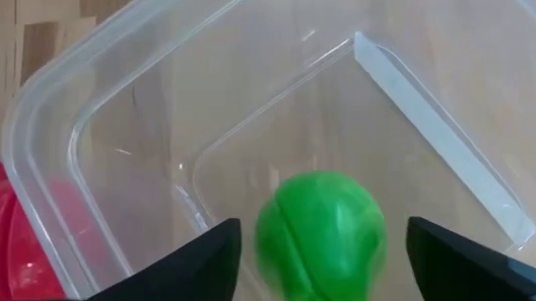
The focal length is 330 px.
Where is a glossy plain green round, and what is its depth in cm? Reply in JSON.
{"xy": [321, 241], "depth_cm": 10.3}
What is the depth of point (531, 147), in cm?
15.0
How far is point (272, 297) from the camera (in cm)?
15.1
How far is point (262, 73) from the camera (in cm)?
16.8
